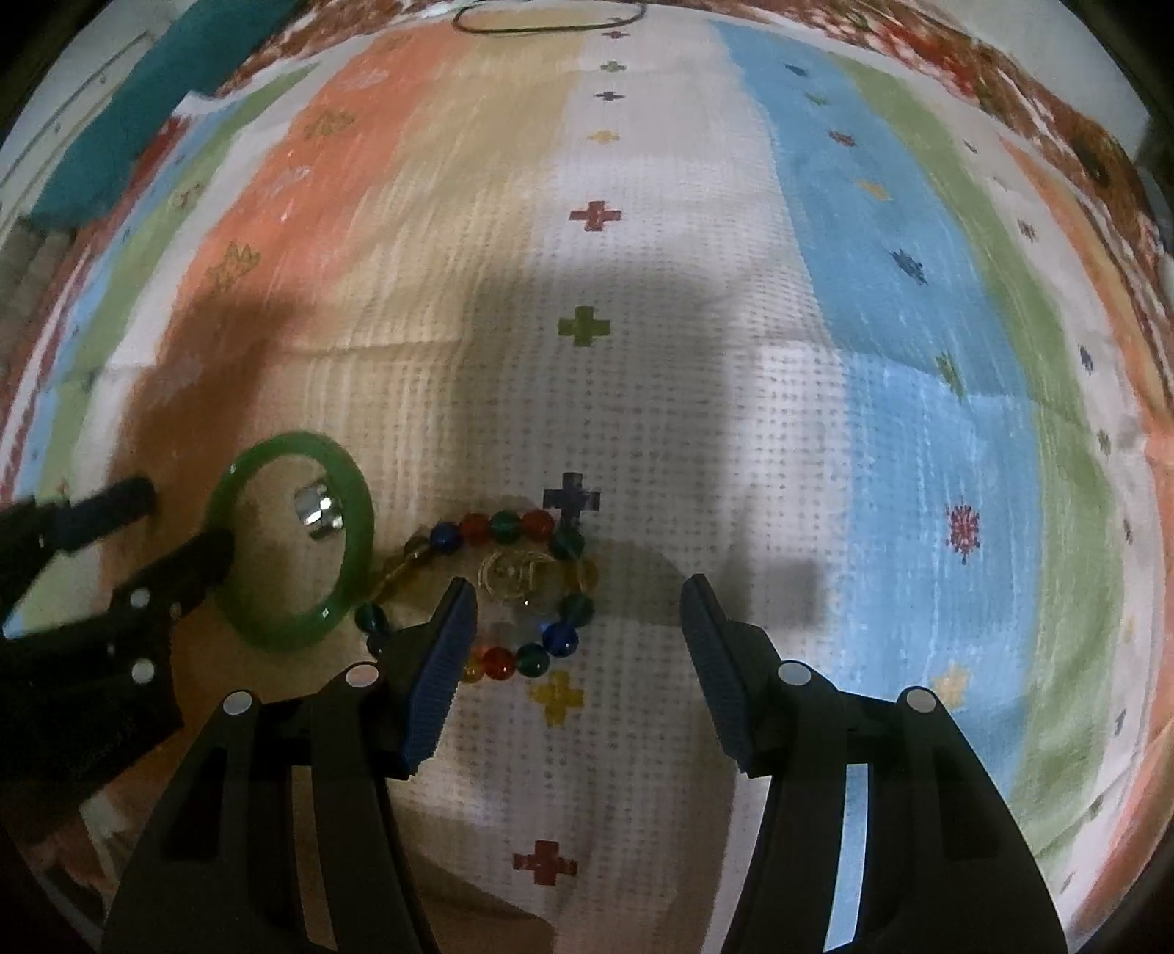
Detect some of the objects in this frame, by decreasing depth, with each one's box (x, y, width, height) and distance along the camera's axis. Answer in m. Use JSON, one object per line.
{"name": "silver ring", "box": [293, 477, 51, 65], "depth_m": 0.127}
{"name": "gold wire ring", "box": [478, 550, 79, 53], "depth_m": 0.122}
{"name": "colorful beaded bracelet", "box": [355, 510, 243, 173], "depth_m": 0.122}

